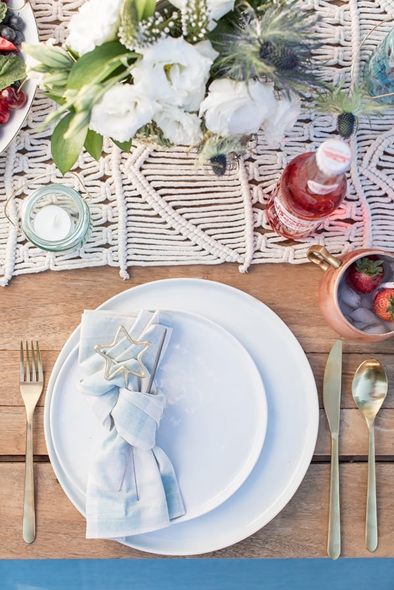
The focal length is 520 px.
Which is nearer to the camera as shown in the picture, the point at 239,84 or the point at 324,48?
the point at 239,84

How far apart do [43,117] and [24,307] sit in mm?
275

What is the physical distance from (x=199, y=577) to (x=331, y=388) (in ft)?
2.43

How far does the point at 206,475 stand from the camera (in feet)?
2.26

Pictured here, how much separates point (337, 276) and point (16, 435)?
49 centimetres

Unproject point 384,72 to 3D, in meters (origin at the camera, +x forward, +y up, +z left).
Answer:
(0.70, 0.30, -0.25)

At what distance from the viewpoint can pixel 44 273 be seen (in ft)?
2.43

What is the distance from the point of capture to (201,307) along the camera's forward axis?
0.71 m

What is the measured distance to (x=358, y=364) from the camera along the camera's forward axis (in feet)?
2.41

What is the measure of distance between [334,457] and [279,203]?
35 centimetres

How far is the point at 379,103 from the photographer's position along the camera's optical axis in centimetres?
69

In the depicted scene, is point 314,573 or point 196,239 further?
point 314,573

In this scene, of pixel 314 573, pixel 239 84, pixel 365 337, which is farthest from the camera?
pixel 314 573

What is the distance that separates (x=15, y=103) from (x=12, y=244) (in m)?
0.19

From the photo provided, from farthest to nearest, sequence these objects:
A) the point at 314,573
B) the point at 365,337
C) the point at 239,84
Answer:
the point at 314,573, the point at 365,337, the point at 239,84

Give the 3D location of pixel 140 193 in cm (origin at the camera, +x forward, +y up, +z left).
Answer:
(74, 15, 8)

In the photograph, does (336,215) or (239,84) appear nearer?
(239,84)

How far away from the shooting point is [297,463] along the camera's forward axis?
69 centimetres

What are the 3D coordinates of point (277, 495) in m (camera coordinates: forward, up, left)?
(0.69, -0.27, -0.11)

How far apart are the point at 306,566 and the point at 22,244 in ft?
3.25

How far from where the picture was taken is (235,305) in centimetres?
71

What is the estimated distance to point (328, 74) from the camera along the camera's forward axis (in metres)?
0.75

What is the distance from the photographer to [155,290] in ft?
2.34
